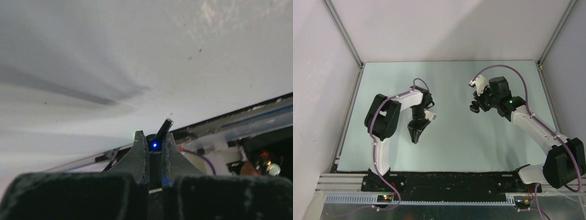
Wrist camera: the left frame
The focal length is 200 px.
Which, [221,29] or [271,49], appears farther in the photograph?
[271,49]

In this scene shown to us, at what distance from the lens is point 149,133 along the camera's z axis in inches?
11.37

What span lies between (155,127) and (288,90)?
0.17 meters

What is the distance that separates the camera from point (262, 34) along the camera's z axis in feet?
0.31

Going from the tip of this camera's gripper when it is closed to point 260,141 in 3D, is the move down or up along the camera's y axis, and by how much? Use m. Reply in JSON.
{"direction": "down", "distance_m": 0.114}

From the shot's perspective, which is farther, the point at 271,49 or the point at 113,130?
the point at 113,130

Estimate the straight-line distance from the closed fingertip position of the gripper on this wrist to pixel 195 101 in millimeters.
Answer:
57

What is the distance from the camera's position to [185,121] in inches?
10.54

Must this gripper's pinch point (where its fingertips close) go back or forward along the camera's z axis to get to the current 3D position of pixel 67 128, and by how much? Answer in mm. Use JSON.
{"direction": "forward", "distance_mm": 32}

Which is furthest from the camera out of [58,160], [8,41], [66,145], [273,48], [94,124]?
[58,160]

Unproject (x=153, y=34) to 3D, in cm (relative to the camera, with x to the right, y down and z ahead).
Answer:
(0.3, -3.0, 7.9)

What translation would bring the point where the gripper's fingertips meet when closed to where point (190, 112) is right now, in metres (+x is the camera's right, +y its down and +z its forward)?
(0.041, -0.016, 0.072)

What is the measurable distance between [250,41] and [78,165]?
411 millimetres

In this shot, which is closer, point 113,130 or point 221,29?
point 221,29

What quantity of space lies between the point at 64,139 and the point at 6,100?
118 mm

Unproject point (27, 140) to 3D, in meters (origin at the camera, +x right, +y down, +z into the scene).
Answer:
(-0.111, 0.029, 0.190)

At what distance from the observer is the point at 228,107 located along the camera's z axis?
0.771ft

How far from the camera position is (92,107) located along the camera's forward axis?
14.2 cm

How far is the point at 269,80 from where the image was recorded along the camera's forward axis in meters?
0.17

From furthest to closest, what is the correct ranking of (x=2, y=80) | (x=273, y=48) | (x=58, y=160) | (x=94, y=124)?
(x=58, y=160), (x=94, y=124), (x=273, y=48), (x=2, y=80)

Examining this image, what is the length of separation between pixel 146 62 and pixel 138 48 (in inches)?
0.52

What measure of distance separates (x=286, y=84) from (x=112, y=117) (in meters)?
0.18

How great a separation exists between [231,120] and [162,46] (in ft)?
0.81

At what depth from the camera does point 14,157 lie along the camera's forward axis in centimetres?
24.6

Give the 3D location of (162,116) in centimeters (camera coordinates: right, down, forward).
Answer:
(1.8, 0.7, 21.0)

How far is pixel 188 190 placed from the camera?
0.105 feet

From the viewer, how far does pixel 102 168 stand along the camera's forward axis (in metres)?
0.43
